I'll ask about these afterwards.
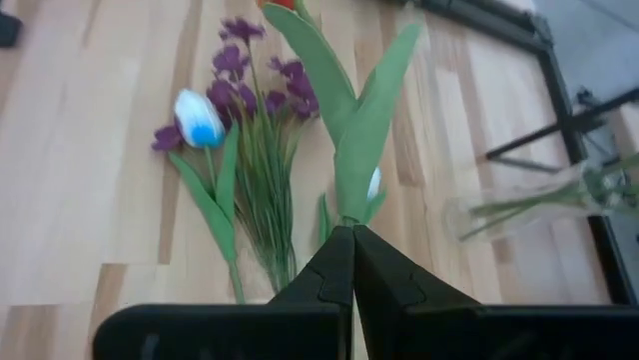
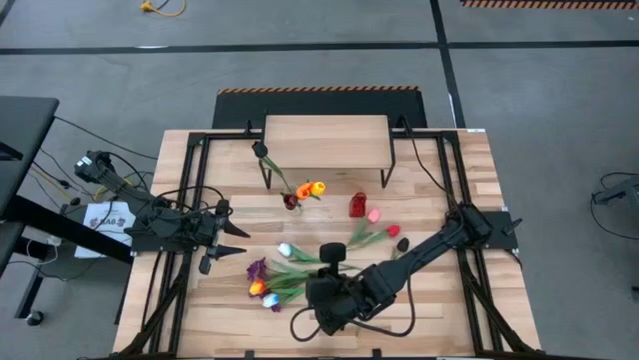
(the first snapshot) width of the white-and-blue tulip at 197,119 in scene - 0.03 metres
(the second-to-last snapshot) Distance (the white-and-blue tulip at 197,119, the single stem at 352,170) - 0.18 metres
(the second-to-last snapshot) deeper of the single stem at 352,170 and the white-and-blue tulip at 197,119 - the white-and-blue tulip
